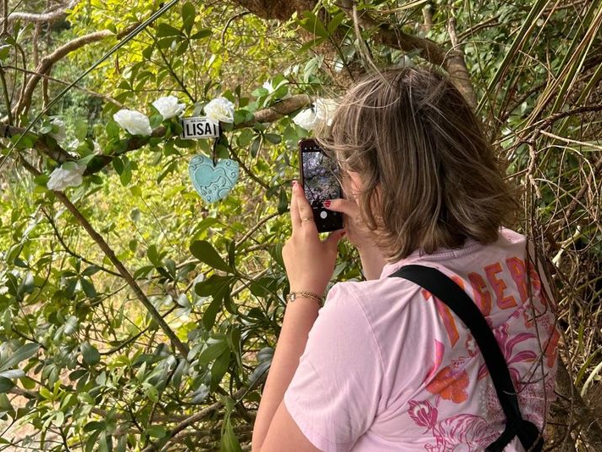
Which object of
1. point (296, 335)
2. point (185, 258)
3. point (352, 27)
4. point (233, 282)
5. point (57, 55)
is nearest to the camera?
point (296, 335)

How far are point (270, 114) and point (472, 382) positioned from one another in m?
0.74

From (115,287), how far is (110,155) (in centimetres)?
182

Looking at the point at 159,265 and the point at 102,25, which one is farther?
the point at 102,25

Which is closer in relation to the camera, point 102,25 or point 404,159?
point 404,159

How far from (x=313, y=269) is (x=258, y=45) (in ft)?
6.09

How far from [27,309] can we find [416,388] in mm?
2367

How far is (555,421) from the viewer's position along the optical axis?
3.70ft

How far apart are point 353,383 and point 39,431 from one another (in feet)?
2.91

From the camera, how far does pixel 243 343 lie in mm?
1167

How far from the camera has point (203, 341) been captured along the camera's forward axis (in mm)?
1153

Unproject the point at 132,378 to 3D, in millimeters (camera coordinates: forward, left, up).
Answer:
(1200, 311, -281)

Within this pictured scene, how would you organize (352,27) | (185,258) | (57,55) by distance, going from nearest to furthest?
(352,27) < (57,55) < (185,258)

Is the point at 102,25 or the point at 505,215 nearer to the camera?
the point at 505,215

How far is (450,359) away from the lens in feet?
2.10

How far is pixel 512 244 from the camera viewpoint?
2.49 feet

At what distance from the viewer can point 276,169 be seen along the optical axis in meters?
1.64

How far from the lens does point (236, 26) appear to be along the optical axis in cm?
241

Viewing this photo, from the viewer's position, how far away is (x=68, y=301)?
1387mm

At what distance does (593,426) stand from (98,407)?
876mm

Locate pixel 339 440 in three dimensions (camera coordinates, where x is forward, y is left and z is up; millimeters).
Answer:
(645, -39, -212)

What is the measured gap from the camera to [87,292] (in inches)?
51.9

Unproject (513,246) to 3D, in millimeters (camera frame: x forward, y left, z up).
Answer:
(756, -246, -24)
